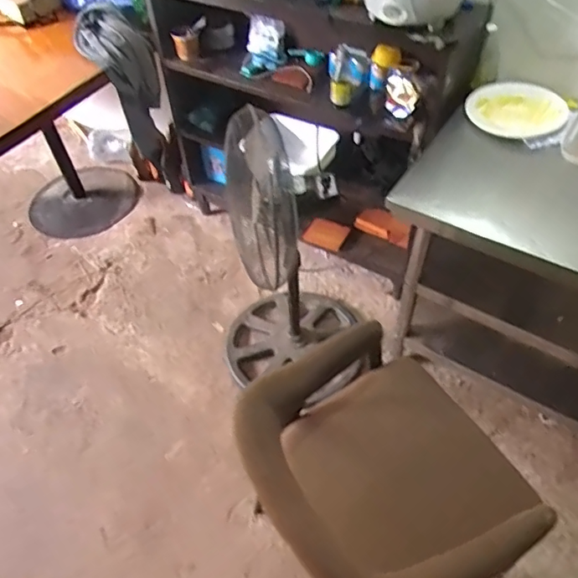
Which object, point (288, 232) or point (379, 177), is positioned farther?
point (379, 177)

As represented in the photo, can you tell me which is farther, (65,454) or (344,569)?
(65,454)

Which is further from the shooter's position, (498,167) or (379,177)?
(379,177)

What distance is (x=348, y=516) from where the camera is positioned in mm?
1105

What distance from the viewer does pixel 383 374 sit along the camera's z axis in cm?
129.6

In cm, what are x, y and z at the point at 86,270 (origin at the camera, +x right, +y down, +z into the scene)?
(-86.8, -8.1, 231.2)

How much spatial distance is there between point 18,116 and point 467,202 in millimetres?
1426

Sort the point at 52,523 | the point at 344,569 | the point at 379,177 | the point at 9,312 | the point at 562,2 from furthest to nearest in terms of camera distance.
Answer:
the point at 9,312 > the point at 379,177 > the point at 52,523 > the point at 562,2 > the point at 344,569

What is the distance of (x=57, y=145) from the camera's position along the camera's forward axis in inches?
94.59

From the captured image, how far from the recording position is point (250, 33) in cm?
193.6

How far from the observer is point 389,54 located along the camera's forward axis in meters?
1.657

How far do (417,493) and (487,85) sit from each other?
1110 mm

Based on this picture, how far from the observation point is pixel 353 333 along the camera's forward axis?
3.811 feet

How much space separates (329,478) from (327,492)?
0.096 ft

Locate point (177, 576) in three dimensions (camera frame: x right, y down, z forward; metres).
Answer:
(-0.306, 0.788, 1.476)

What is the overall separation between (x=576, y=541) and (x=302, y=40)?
1785mm

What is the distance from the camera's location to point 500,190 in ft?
4.539

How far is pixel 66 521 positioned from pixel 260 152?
1221mm

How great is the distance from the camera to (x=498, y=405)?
5.937ft

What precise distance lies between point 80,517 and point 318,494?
0.878 meters

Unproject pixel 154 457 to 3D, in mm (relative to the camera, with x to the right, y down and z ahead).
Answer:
(-431, 541, 1728)

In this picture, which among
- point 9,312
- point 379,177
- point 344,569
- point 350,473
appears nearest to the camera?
point 344,569

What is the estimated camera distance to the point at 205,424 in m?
1.770
